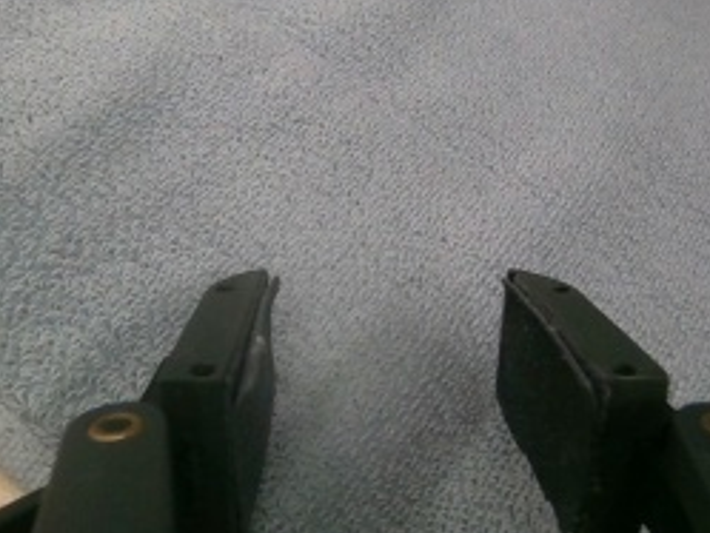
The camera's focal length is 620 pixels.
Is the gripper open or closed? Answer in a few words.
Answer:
It is open.
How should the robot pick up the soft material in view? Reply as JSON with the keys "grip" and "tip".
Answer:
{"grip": "pinch a raised fold between the fingertips", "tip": "lift slowly so the material doesn't slip or snag"}
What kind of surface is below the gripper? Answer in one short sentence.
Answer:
It is a grey, textured fabric surface.
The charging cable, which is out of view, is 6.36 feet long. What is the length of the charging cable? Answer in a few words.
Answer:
6.36 feet
Could you estimate how far the cloth at <394, 112> is from the camera? Roughly is fine. Answer in a sentence.
Answer:
The camera is separated from the cloth at <394, 112> by 0.17 m.
What distance separates the spot at <272, 106> from the camera? Roughly is fine. Answer in a sentence.
Answer:
The photo places the spot at <272, 106> at a depth of 0.15 m.
